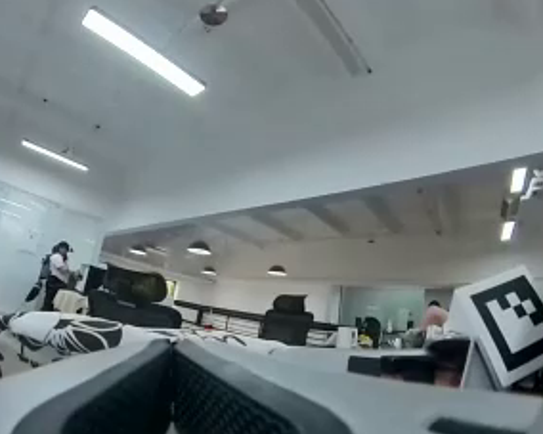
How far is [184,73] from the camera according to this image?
2.202 m

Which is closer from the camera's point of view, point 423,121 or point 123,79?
point 423,121

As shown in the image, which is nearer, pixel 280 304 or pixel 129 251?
pixel 280 304

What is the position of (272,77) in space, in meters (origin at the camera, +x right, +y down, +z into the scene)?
(0.077, -1.658, 3.316)

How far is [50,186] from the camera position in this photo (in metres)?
4.357

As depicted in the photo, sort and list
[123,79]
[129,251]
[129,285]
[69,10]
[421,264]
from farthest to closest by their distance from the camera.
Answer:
1. [421,264]
2. [129,251]
3. [123,79]
4. [69,10]
5. [129,285]

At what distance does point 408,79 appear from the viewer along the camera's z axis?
2656 mm

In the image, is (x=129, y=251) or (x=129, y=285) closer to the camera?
(x=129, y=285)

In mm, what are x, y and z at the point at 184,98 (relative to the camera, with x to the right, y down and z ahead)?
(-1136, -1666, 3687)

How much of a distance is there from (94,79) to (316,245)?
5769 mm

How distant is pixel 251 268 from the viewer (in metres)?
7.010

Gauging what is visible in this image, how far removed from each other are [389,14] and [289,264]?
551.9 centimetres

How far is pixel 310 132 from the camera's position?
3203mm

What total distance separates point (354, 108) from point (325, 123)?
0.337m

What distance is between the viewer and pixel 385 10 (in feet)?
7.585

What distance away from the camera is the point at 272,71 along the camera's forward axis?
3234 mm

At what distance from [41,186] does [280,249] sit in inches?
216.41

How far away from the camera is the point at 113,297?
1.200m

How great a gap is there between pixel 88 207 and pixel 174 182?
2.179 metres

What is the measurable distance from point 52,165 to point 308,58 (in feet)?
15.954

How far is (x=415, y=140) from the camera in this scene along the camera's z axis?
99.29 inches

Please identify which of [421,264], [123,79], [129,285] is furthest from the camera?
[421,264]

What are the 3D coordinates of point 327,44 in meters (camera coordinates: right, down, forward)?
(0.611, -1.598, 2.582)
